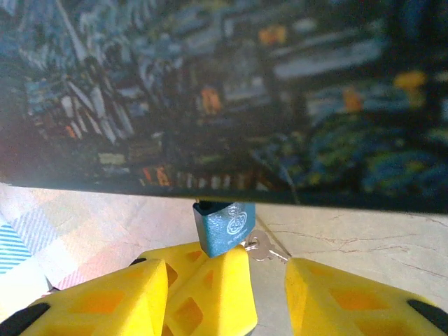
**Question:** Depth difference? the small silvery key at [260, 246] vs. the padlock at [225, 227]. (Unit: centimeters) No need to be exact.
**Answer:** The small silvery key at [260, 246] is farther by 5 cm.

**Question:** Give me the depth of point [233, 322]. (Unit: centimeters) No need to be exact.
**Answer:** Roughly 10 cm.

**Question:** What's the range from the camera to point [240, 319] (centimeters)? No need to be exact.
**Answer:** 10 cm, roughly.

